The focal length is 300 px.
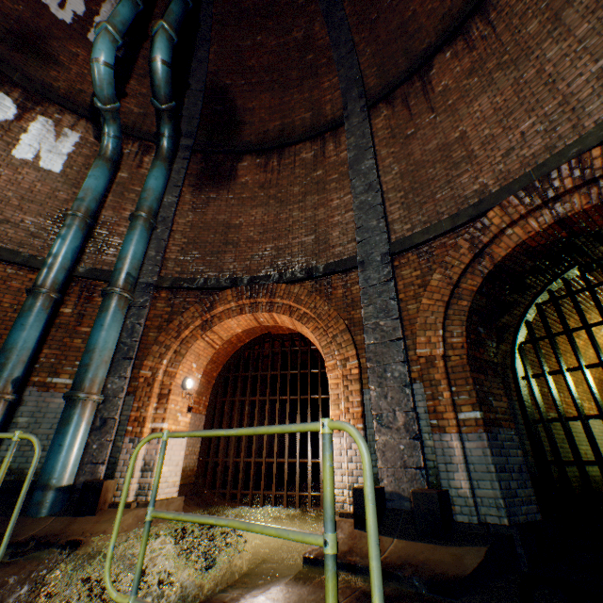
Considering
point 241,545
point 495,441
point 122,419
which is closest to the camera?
point 495,441

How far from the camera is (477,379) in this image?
4.49 m

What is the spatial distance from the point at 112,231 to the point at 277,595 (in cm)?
805

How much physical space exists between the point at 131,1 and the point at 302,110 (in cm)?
517

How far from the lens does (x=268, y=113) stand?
33.4 feet

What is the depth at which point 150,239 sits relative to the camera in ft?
24.9

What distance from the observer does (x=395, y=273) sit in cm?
585

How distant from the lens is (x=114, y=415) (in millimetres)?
5688

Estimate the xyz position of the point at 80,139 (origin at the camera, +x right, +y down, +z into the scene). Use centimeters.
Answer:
(-610, -446, 832)

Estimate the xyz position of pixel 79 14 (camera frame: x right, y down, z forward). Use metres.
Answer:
(-6.70, -8.67, 9.11)

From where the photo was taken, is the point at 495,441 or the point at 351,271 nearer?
the point at 495,441

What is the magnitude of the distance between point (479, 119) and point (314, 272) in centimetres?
428

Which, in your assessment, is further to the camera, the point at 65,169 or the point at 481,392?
the point at 65,169

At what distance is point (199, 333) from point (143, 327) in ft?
3.91

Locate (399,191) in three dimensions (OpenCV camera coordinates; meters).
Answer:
(2.13, -2.40, 6.59)

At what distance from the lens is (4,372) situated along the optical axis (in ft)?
17.0

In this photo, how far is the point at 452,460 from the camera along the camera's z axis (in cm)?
405

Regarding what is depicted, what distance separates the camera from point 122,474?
5.35 m

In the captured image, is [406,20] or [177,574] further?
[406,20]

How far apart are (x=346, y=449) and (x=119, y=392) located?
4442mm

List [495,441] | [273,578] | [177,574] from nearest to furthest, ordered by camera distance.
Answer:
[273,578] → [177,574] → [495,441]

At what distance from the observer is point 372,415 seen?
501cm

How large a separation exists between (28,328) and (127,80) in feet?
28.4
